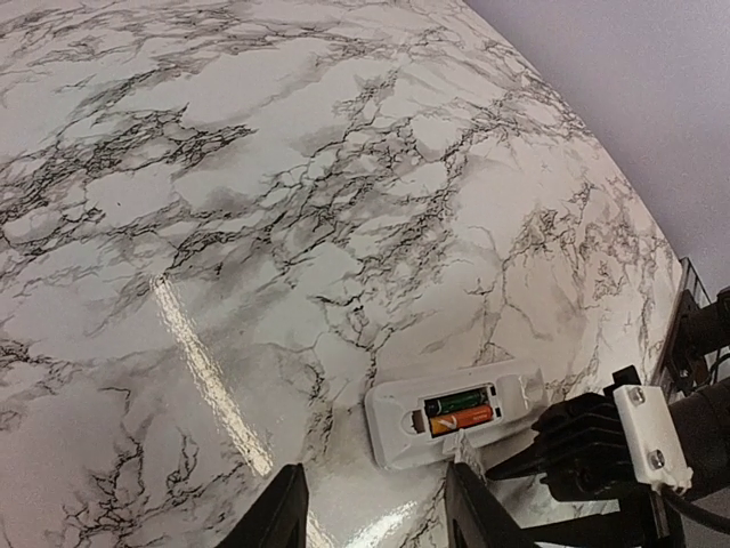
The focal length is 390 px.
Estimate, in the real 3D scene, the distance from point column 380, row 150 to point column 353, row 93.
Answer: 71 mm
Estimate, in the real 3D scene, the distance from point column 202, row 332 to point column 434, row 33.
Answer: 489 mm
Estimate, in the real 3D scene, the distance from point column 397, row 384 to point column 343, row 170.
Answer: 157 mm
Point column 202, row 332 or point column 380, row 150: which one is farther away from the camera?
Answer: point column 380, row 150
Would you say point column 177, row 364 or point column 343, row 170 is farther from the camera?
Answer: point column 343, row 170
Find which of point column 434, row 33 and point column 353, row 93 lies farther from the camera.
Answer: point column 434, row 33
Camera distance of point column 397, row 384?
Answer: 201 mm
